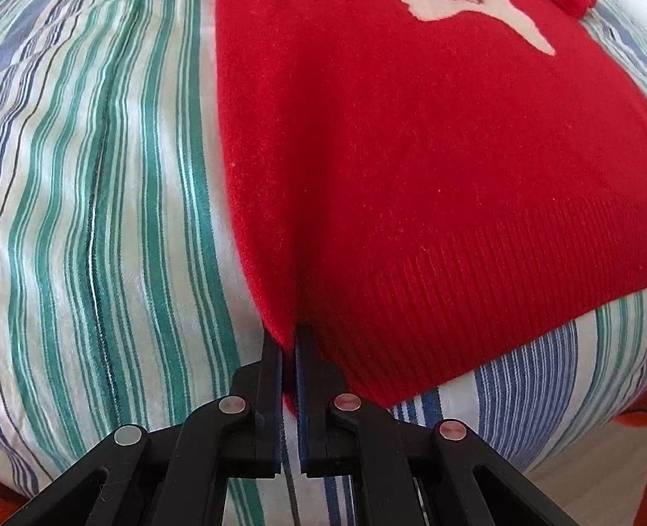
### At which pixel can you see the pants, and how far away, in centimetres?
I don't see any pants in this image.

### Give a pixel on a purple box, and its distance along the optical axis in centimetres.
I can't find the purple box in this picture.

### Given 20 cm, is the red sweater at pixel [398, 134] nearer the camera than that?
yes

